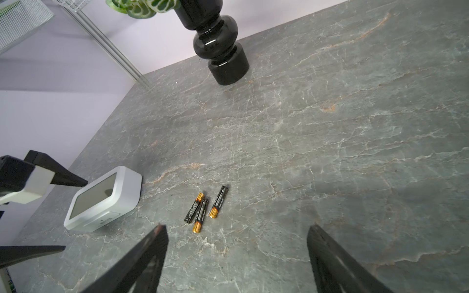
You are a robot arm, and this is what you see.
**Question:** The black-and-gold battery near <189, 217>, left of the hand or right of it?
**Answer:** left

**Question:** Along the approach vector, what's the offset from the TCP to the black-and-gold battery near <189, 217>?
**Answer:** 10.8 centimetres

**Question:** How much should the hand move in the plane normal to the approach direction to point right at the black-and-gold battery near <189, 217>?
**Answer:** left 7.0 centimetres, down 11.2 centimetres

